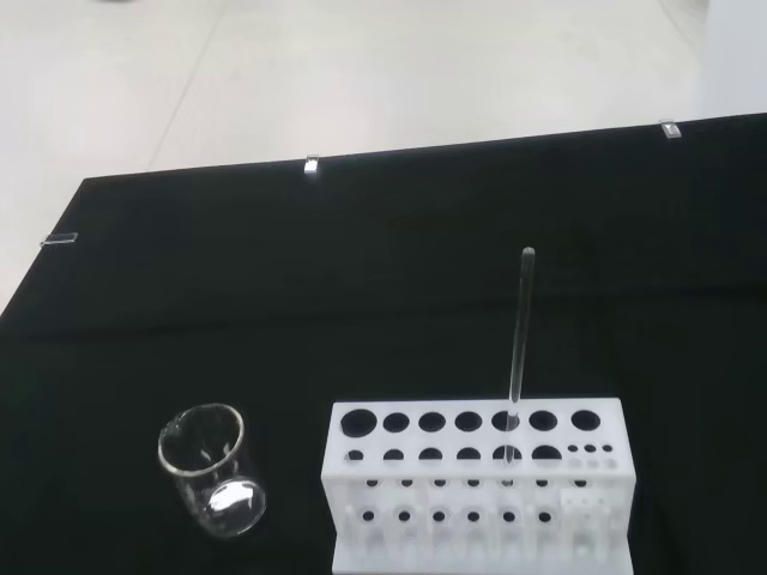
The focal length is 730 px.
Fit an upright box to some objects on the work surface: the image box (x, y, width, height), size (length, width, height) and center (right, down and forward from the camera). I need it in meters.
1. clear glass beaker: [158, 404, 108, 134]; [0.066, 0.066, 0.098]; [-0.138, 0.155, 0.611] m

